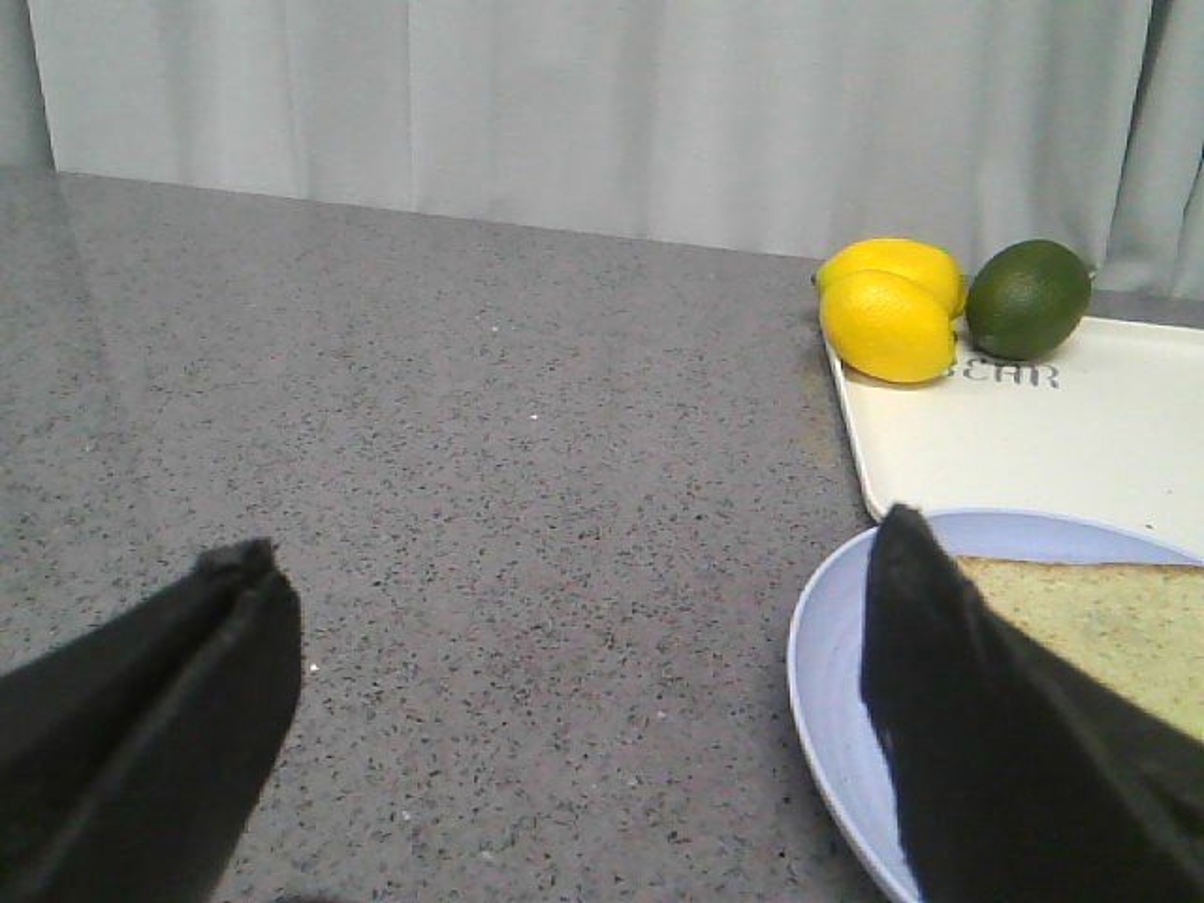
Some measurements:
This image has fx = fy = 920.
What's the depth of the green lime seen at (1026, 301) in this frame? 21.6 inches
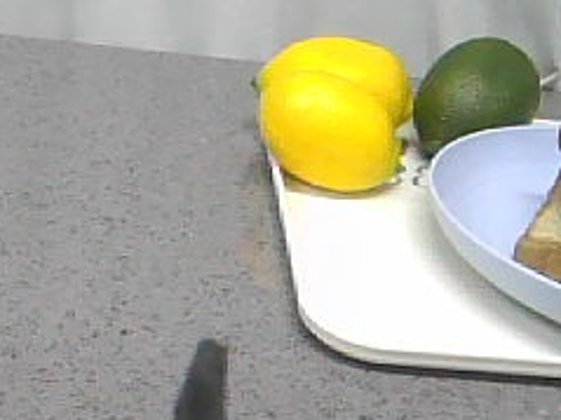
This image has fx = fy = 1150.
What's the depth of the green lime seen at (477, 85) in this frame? 25.3 inches
